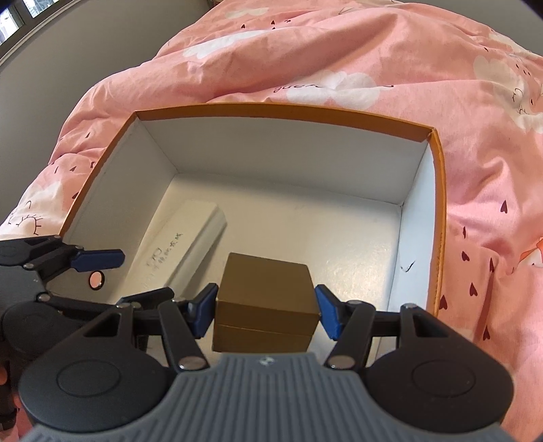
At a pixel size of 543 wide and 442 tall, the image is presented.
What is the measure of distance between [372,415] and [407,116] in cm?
28.5

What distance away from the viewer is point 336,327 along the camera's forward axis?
0.320 feet

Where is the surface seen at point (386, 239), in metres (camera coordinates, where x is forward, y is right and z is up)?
(0.235, 0.119, -0.010)

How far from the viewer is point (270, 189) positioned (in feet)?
0.943

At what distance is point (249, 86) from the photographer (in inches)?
13.51

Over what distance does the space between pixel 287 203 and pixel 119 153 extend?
194 mm

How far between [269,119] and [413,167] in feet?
0.427

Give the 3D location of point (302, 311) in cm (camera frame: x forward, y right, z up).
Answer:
(12.0, 1.7, -4.0)

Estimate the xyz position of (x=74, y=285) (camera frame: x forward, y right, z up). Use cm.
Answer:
(20.1, -19.7, -5.7)

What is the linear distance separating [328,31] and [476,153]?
0.255 meters

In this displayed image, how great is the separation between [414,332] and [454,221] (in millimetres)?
249

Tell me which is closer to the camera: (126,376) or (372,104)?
(126,376)

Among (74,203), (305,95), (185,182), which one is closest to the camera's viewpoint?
(74,203)

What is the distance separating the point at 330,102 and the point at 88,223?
0.301 m

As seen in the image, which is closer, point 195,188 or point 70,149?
point 195,188

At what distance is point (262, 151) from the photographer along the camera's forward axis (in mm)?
244

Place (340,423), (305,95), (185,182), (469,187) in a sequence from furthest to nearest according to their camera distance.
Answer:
1. (185,182)
2. (305,95)
3. (469,187)
4. (340,423)

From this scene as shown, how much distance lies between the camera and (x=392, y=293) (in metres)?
0.207

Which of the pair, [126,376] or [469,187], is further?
[469,187]

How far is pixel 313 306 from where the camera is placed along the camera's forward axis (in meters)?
0.125

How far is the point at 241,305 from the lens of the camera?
11.8cm

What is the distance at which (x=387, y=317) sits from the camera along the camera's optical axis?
85 millimetres

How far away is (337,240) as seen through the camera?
24.8cm
